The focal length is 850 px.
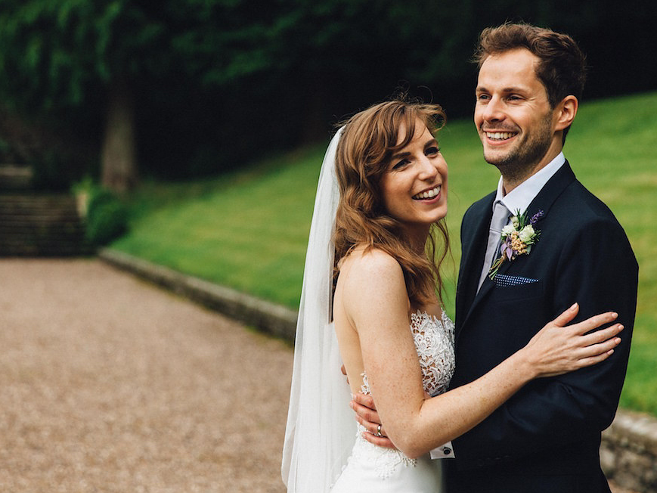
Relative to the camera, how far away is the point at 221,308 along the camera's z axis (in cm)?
1156

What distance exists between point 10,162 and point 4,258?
28.8ft

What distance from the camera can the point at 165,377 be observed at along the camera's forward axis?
7.92m

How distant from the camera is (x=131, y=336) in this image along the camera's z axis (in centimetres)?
1011

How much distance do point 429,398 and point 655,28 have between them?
19.0m

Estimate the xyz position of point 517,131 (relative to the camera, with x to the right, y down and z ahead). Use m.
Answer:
(0.48, -0.29, 2.14)

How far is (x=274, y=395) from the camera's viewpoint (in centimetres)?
726

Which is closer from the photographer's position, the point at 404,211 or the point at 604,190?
the point at 404,211

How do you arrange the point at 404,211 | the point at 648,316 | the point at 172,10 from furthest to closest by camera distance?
the point at 172,10 → the point at 648,316 → the point at 404,211

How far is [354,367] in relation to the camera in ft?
7.83

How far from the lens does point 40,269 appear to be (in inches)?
702

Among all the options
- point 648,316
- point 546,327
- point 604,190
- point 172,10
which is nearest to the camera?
point 546,327

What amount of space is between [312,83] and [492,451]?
25523 millimetres

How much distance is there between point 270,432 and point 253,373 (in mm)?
1847

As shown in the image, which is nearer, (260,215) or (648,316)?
(648,316)

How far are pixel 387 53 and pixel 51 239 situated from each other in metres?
12.0

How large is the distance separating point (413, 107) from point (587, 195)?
0.55m

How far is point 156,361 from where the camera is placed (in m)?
8.64

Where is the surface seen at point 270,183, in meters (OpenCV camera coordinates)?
(-1.42, -1.54, 20.63)

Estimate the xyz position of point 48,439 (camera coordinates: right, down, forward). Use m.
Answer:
(-1.97, 1.36, 5.96)

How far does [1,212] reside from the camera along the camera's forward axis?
2227 cm

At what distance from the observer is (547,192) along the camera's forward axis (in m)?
2.14

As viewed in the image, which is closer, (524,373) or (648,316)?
(524,373)
